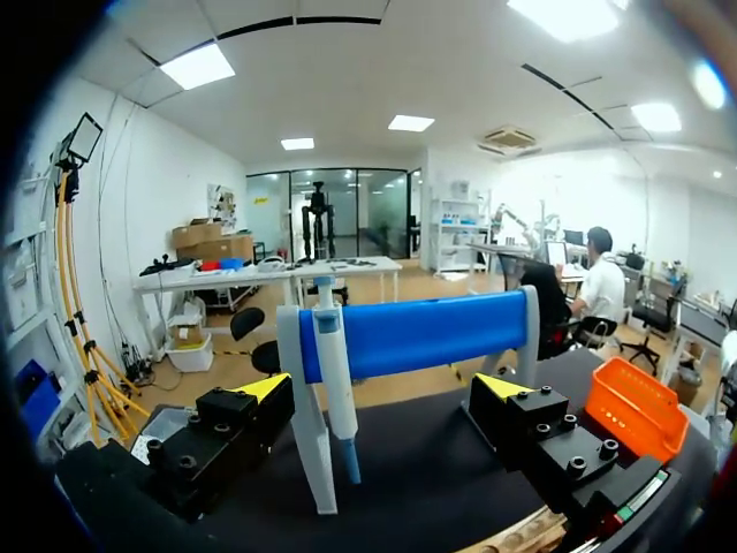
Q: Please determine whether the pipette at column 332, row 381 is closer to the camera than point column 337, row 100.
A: Yes.
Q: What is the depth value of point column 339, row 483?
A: Roughly 27.0 cm.
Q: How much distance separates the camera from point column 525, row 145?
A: Roughly 318.4 cm.
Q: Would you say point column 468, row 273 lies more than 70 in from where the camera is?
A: Yes.
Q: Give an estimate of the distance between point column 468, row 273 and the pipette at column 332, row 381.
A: Roughly 476.1 cm.
